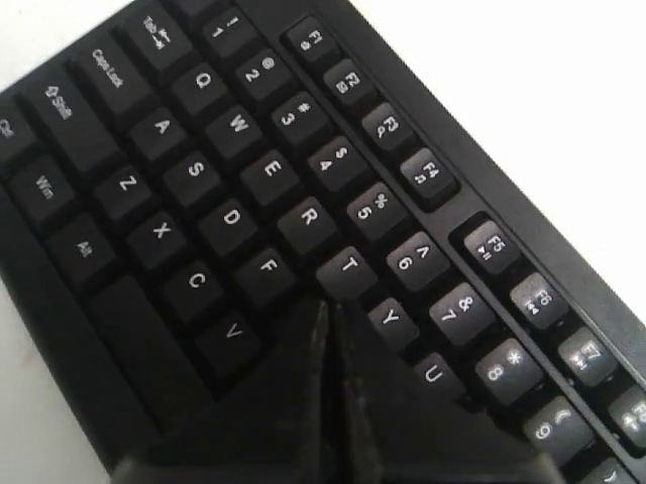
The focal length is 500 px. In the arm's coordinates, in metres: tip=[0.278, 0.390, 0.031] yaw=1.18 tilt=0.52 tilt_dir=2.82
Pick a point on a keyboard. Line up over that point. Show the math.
Keyboard: pixel (218, 161)
Where the gripper would land: (329, 352)
Error right in the picture ≈ -0.035 m
Error up in the picture ≈ 0.057 m
Picture right, in the arm's axes = (cos(yaw), sin(yaw)) = (cos(1.18), sin(1.18)) = (0.381, 0.925)
Picture up, in the arm's axes = (-sin(yaw), cos(yaw)) = (-0.925, 0.381)
Move = error right * picture right + error up * picture up = -0.035 * (0.381, 0.925) + 0.057 * (-0.925, 0.381) = (-0.066, -0.011) m
Goal = tip + move = (0.278, 0.390) + (-0.066, -0.011) = (0.212, 0.379) m
Length of the move = sqrt((-0.066)^2 + (-0.011)^2) = 0.067 m
Lined up already (within 0.02 m)? 0.067 >= 0.02, so no
